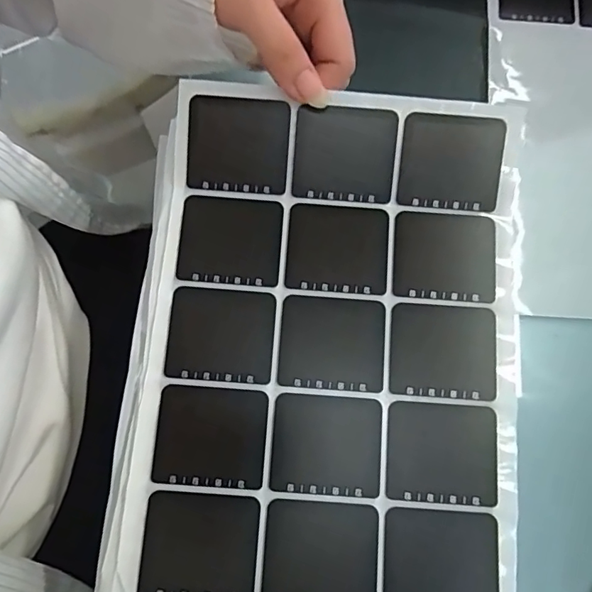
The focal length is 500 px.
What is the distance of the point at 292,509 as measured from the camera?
24.2cm

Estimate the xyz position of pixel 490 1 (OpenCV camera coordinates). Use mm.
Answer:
(140, -210, 376)

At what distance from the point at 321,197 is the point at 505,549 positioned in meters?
0.205

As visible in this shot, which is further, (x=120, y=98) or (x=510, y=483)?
(x=120, y=98)

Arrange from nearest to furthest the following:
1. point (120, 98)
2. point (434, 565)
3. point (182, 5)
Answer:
point (434, 565) → point (182, 5) → point (120, 98)

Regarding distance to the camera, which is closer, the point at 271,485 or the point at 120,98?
the point at 271,485

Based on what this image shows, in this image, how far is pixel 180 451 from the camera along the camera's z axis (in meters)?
0.248

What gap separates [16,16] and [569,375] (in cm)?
45.6

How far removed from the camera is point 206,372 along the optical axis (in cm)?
25.8

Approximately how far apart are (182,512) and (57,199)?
21.3cm

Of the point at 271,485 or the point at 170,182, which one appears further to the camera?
the point at 170,182

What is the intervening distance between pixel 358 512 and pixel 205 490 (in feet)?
0.252

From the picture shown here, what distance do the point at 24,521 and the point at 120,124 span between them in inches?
17.85

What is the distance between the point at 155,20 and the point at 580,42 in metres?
0.297

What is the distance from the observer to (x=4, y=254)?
0.953ft

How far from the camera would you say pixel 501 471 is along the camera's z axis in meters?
0.249

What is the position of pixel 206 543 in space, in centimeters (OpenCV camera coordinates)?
(-4.4, 12.2, 23.7)

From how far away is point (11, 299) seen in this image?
0.295 metres

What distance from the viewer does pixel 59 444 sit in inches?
12.89

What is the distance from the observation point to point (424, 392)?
10.18 inches

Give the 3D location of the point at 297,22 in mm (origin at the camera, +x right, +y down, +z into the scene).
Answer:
(0, -139, 267)

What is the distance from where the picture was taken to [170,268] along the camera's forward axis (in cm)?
27.2

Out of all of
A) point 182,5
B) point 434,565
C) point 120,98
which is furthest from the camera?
point 120,98
